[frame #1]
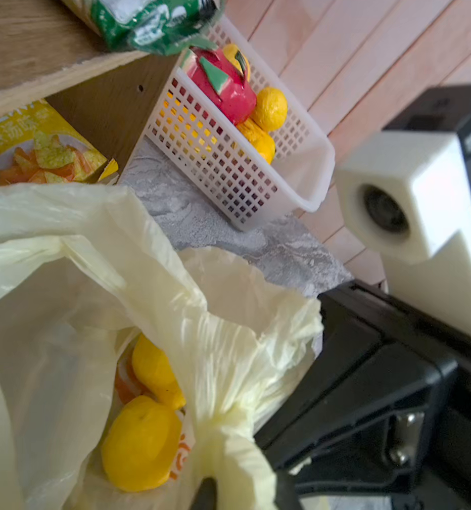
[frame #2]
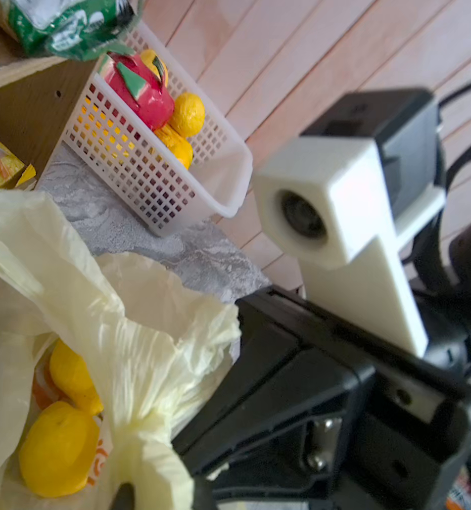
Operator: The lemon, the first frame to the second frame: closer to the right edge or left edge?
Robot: Left edge.
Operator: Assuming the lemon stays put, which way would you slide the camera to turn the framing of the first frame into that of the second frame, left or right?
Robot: Right.
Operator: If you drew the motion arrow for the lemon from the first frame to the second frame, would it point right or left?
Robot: Left.
